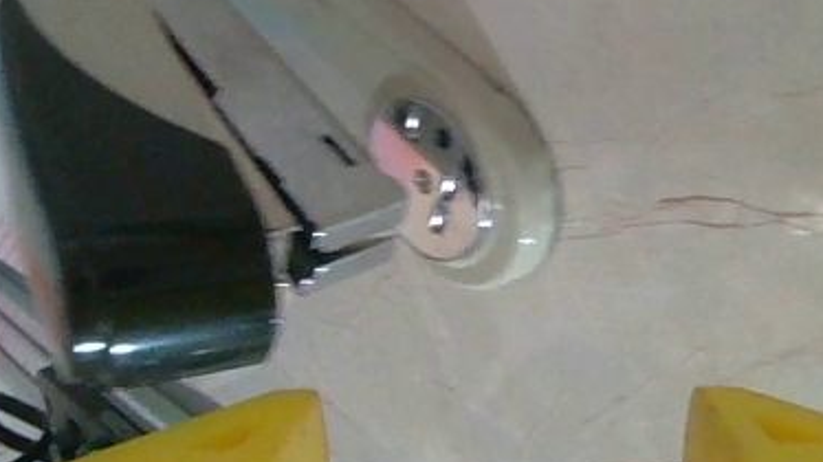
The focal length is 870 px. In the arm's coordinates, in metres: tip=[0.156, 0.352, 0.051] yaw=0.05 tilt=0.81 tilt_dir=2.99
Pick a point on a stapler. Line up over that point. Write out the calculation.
Stapler: pixel (229, 117)
Where the gripper would land: (708, 296)
Gap right in the picture ≈ -0.057 m
Gap up in the picture ≈ 0.023 m
Picture right, in the arm's axes = (cos(yaw), sin(yaw)) = (cos(0.05), sin(0.05)) = (0.999, 0.050)
Picture up, in the arm's axes = (-sin(yaw), cos(yaw)) = (-0.050, 0.999)
Move = gap right * picture right + gap up * picture up = -0.057 * (0.999, 0.050) + 0.023 * (-0.050, 0.999) = (-0.058, 0.020) m
New position = tip + move = (0.156, 0.352) + (-0.058, 0.020) = (0.098, 0.372) m
Distance to move = sqrt((-0.058)^2 + 0.020^2) = 0.061 m
Lined up to begin with (within 0.02 m)? 0.061 >= 0.02, so no
